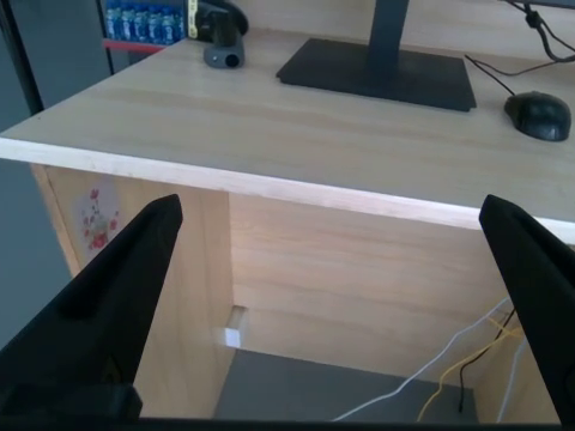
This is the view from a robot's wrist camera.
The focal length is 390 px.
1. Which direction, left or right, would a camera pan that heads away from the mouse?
left
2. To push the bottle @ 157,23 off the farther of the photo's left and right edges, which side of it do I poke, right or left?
left
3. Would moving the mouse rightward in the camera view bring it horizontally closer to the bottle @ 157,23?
no
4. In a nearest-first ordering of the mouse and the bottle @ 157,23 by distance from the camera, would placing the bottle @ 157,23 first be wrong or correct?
wrong
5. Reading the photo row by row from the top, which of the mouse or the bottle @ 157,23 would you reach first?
the bottle
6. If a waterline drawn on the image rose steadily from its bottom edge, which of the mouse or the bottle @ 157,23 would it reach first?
the mouse
